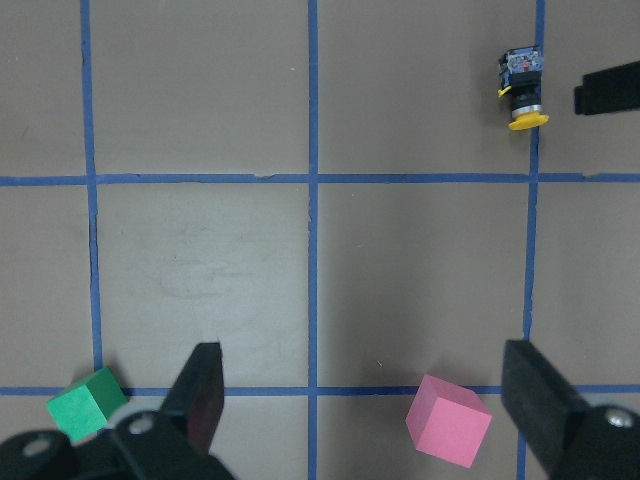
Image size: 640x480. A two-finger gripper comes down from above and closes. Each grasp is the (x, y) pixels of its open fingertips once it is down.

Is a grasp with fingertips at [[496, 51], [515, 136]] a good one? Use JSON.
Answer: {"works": true}

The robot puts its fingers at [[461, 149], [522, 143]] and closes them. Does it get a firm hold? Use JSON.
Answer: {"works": false, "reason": "misses"}

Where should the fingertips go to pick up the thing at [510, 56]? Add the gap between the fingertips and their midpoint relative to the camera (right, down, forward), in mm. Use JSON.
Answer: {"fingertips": [[485, 96], [542, 87]], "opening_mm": 60, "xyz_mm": [195, -154, 491]}

